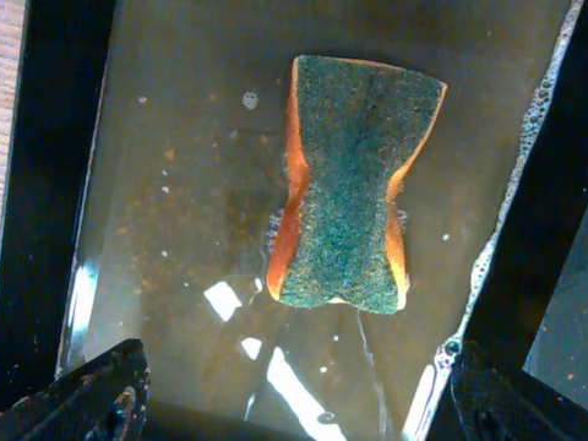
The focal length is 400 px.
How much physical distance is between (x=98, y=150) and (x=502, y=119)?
164 millimetres

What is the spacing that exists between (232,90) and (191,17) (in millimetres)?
31

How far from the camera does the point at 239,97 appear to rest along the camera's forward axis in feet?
0.52

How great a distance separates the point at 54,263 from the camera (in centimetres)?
16.0

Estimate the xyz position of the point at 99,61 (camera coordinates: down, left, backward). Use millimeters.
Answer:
(-61, 75, -153)

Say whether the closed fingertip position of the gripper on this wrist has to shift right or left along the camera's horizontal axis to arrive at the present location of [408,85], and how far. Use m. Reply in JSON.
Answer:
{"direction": "right", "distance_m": 0.037}

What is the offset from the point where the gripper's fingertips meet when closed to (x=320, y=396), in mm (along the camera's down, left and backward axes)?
(47, -11, -88)

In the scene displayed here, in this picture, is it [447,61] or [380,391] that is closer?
[447,61]

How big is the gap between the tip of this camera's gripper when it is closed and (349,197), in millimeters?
62

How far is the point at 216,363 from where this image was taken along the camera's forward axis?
0.18m

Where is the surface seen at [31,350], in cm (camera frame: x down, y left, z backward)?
(5.3, 10.6, -16.0)

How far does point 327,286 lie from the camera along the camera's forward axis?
5.67 inches

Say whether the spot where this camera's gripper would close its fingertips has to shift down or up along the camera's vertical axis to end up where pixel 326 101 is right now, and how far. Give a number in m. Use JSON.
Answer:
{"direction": "up", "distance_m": 0.074}

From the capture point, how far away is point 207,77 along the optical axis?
6.18 inches

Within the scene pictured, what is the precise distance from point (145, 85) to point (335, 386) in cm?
15.3

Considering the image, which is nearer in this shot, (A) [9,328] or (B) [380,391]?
(A) [9,328]

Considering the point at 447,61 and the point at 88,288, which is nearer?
the point at 447,61

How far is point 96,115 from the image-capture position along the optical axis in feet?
0.52

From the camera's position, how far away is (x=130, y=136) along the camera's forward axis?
0.16 meters

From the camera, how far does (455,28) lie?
0.15 metres

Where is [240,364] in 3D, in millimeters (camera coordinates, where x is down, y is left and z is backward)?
(65, 24, -181)

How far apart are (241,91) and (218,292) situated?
0.279 feet

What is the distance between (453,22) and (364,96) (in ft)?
0.18

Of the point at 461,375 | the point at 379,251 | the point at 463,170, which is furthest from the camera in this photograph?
the point at 463,170

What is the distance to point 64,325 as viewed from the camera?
177mm

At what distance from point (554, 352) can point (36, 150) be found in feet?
0.73

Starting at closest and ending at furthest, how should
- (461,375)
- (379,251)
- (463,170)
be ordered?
1. (461,375)
2. (379,251)
3. (463,170)
